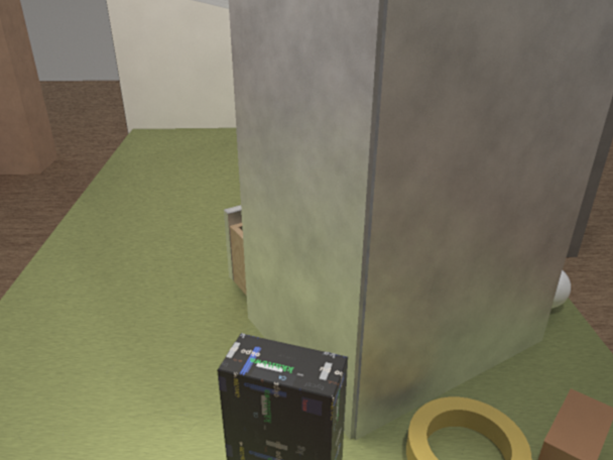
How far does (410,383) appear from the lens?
0.53m

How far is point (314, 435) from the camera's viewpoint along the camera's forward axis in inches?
14.46

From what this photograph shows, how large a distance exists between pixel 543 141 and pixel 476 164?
85mm

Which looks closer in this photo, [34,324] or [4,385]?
[4,385]

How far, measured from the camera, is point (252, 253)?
61.6cm

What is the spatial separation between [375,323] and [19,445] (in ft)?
1.20

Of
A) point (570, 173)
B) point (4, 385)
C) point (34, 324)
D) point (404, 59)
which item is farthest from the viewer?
point (34, 324)

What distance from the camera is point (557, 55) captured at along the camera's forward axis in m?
0.44

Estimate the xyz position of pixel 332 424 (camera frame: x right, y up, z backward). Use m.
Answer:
(0.017, -0.131, -0.357)

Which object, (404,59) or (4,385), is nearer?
(404,59)

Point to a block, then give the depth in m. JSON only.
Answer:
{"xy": [574, 442], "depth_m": 0.467}

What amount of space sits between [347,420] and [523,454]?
0.527 ft

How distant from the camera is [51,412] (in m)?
0.55

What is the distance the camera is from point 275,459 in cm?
39.3

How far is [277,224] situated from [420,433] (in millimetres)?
242

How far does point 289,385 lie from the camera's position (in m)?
0.35

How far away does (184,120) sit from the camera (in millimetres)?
1352

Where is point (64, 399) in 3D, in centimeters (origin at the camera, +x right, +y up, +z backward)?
(-26.0, -18.2, -56.2)
